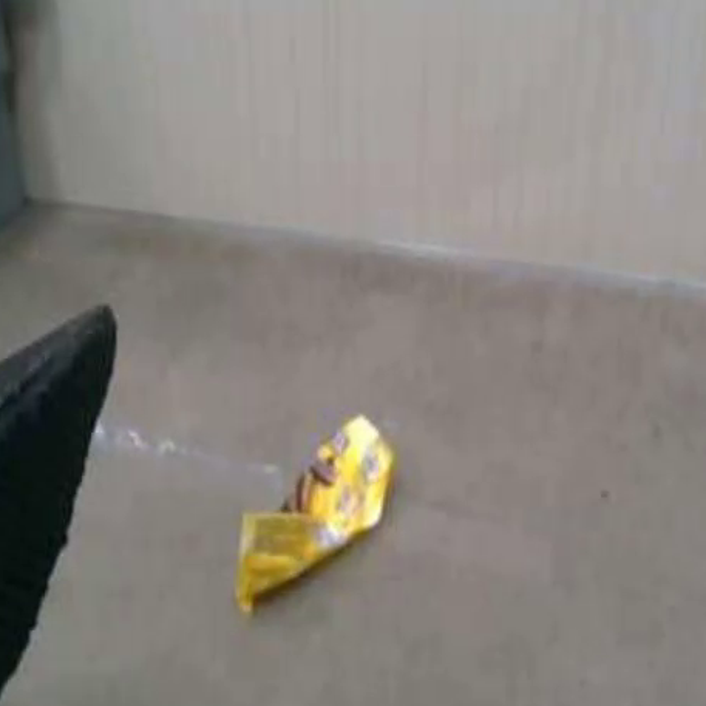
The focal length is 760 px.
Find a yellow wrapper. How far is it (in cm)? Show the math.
Position in the image: (334, 504)
Endpoints: (236, 583), (391, 448)
Size in pixels = sqrt((391 - 236)**2 + (583 - 448)**2) = 206 px
Real size ~ 19.1 cm
Distance = focal length * real size / size in pixels = 760 * 19.1 / 206 = 70.5 cm
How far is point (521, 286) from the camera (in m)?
1.07
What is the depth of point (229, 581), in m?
0.66
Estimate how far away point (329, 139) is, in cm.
112.0
